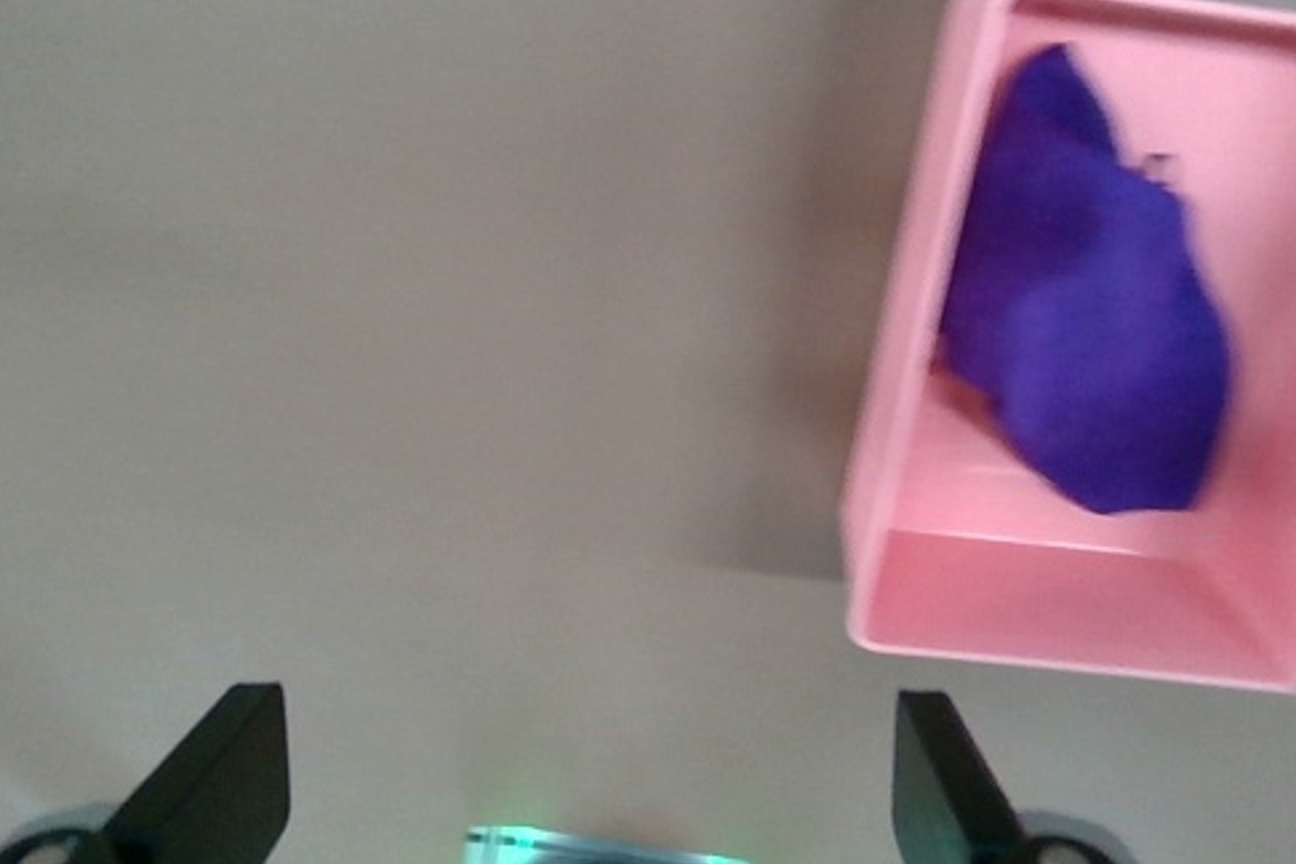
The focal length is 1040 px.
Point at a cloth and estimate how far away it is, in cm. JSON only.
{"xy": [1089, 332], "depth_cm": 51.8}
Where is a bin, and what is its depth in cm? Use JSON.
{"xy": [886, 441], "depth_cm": 48.6}
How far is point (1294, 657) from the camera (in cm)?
52.2
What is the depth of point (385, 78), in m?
0.503
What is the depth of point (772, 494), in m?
0.593
